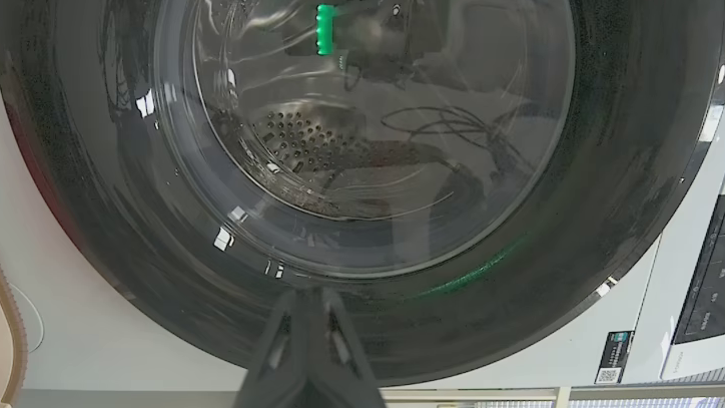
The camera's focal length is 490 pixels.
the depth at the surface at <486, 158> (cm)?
about 35.7cm
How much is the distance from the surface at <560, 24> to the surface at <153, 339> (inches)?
about 16.4in
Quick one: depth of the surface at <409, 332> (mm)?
about 376mm
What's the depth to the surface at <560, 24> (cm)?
about 31.3cm
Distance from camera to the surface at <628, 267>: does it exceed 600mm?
nope
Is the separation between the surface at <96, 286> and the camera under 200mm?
nope
